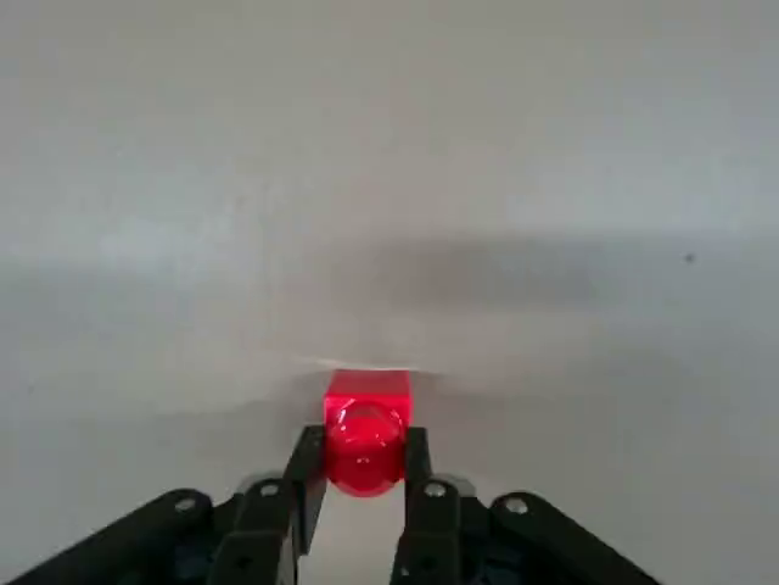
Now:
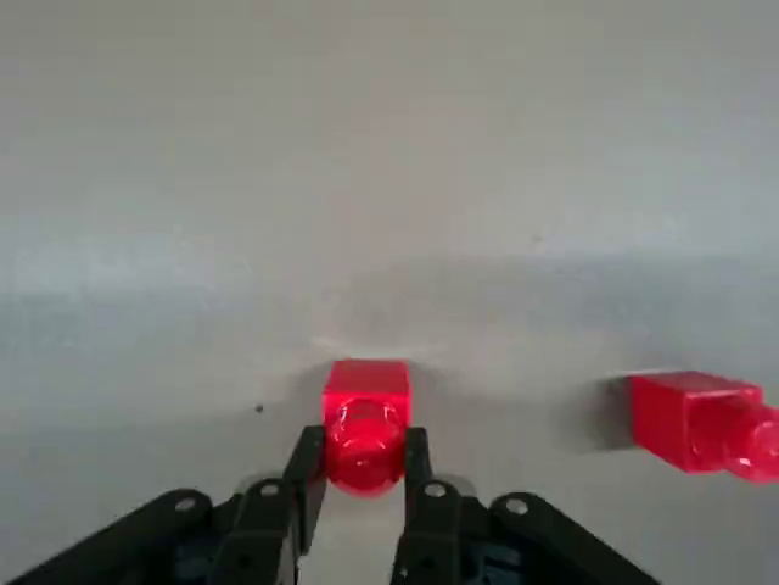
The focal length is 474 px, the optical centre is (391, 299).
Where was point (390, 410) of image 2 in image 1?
moved
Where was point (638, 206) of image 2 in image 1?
out of view
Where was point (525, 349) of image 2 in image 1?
out of view
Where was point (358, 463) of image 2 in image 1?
moved
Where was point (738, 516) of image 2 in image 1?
out of view
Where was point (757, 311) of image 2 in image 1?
out of view
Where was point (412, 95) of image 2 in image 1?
out of view
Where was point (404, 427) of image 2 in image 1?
on the gripper
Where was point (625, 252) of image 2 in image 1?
out of view
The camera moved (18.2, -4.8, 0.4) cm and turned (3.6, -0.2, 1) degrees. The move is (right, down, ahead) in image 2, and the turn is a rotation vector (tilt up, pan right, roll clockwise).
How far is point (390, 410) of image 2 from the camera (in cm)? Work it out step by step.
Match in image 1: it moved, so can't triangulate
Depth by eye ≈ 15.2 cm
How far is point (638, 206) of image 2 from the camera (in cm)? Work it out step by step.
Match in image 1: out of view, so can't triangulate
Depth by eye ≈ 19.7 cm
